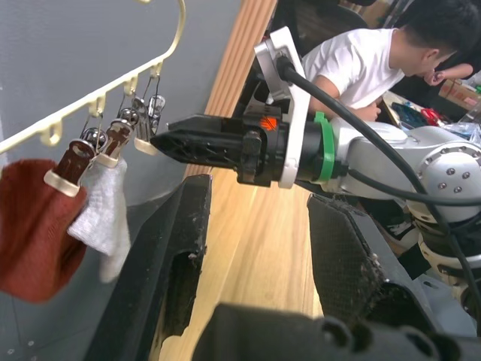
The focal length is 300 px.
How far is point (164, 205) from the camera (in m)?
0.08
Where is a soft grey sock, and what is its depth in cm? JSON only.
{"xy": [101, 227], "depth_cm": 22.8}
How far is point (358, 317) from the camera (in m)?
0.07
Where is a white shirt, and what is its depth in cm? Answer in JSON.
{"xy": [353, 59], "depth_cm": 93.6}
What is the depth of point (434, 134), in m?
0.22
